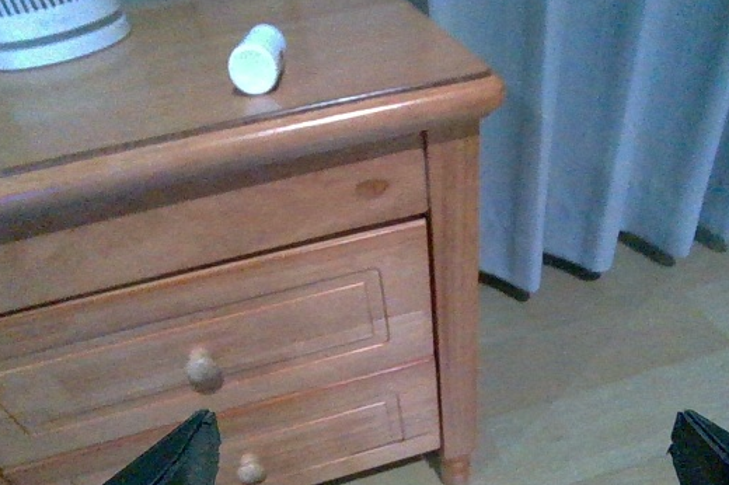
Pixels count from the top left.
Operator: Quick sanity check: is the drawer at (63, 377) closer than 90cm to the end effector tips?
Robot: Yes
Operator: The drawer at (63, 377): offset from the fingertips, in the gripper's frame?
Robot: 25.2cm left; 17.9cm down; 24.9cm forward
